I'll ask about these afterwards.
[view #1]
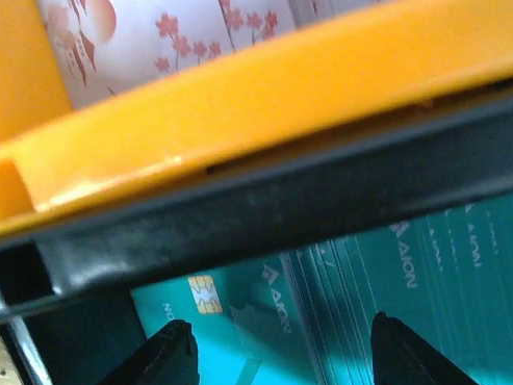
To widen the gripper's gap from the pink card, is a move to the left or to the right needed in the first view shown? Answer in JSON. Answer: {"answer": "right"}
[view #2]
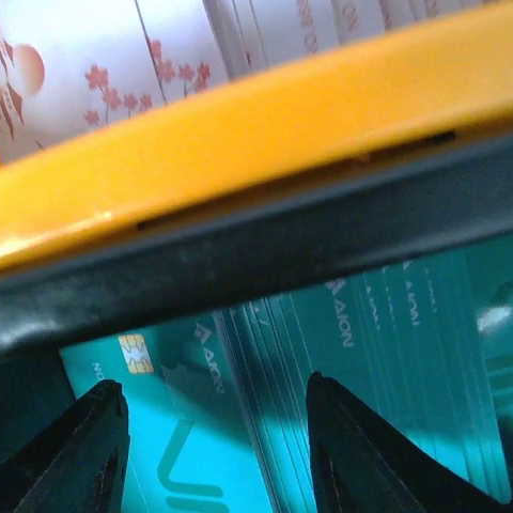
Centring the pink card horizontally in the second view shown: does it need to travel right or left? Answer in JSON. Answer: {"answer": "right"}
